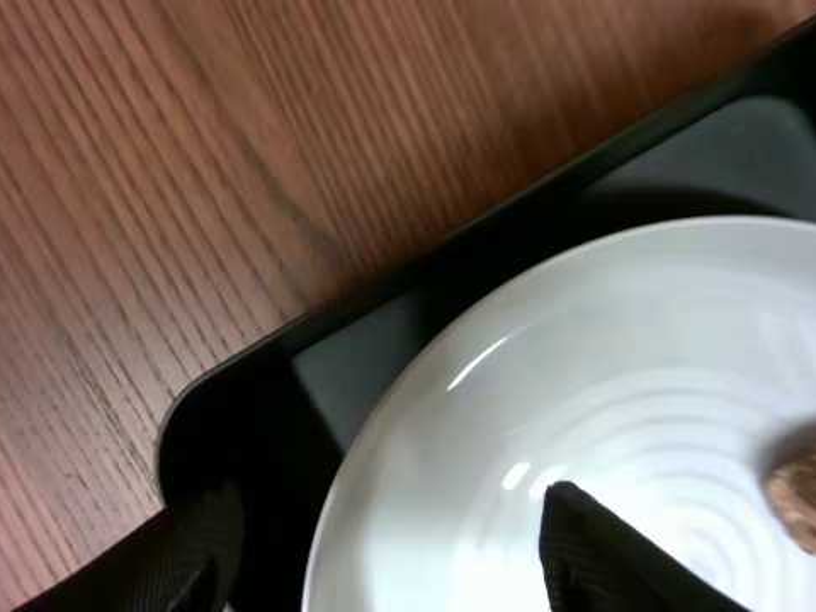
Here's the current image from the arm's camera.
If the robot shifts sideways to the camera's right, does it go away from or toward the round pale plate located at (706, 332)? toward
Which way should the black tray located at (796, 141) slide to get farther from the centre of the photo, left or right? right
